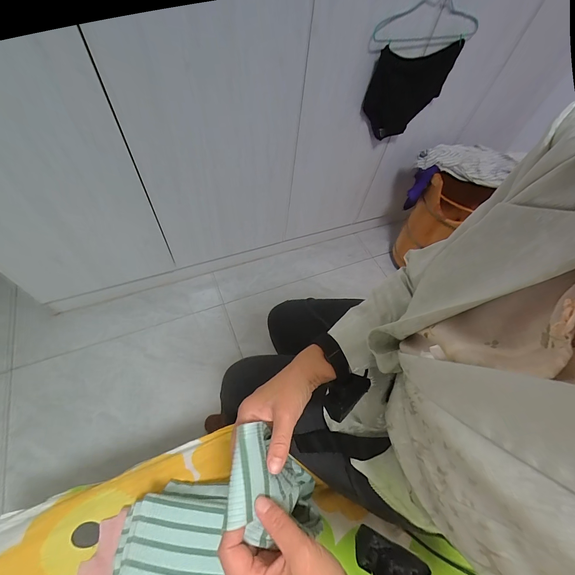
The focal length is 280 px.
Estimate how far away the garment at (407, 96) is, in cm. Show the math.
Edge pixels: (464, 39), (376, 139)
Physical span: about 39.5 cm
Span in the image = sqrt((464 - 376)^2 + (139 - 39)^2) = 133 px
Depth = focal length * physical span / span in the image = 280 * 39.5 / 133 = 83.2 cm
